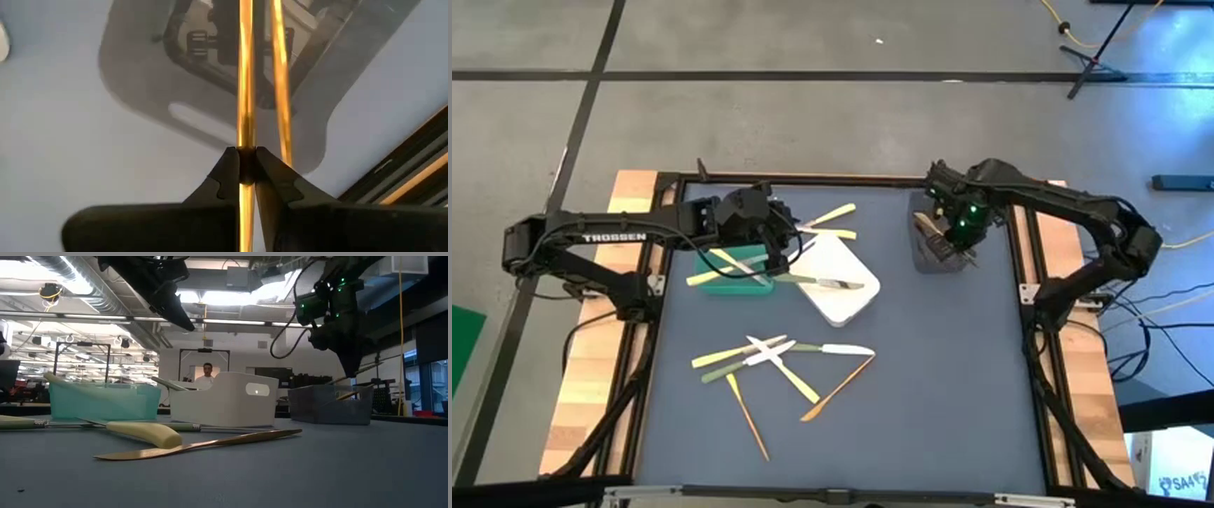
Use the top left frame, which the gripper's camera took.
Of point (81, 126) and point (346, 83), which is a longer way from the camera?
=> Point (81, 126)
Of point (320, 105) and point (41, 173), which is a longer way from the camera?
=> Point (41, 173)
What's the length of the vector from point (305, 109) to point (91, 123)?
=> 21.0 centimetres
